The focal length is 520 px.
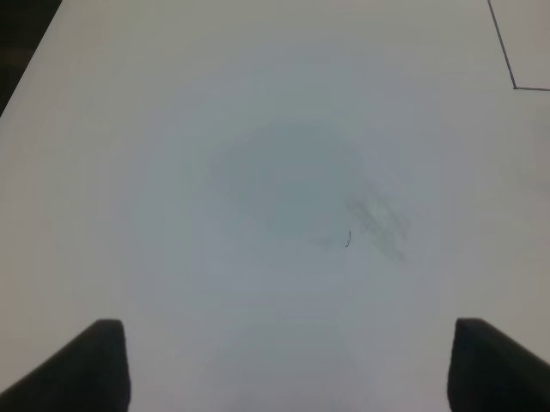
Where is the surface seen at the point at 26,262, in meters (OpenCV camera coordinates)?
(-0.182, 0.044, 0.389)

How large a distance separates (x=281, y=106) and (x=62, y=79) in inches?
8.29

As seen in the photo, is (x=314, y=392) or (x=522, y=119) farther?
(x=522, y=119)

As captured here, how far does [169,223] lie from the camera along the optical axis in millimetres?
406

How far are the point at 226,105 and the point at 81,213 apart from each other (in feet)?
0.523

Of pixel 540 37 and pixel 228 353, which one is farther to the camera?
pixel 540 37

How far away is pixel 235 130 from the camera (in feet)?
1.509

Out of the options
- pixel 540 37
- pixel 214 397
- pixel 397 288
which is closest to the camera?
pixel 214 397

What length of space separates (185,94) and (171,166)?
0.084 meters

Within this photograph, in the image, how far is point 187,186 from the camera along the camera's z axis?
426 mm

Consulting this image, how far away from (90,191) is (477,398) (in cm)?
37.3

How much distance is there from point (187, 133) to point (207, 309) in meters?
0.167

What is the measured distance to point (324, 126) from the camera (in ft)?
1.513

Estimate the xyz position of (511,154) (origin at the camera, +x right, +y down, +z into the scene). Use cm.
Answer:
(19.8, -4.0, 44.0)

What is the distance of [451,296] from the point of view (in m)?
0.369

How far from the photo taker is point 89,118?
470 mm

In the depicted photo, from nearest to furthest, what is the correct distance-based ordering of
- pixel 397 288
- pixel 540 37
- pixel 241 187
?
1. pixel 397 288
2. pixel 241 187
3. pixel 540 37

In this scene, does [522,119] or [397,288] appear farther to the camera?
[522,119]

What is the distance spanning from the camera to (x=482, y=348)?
105mm

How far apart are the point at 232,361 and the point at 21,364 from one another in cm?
13.8

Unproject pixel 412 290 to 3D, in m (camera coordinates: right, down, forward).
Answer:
(0.098, 0.062, 0.372)

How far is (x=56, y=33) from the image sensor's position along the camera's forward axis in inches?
21.21

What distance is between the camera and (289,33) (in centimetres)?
53.5
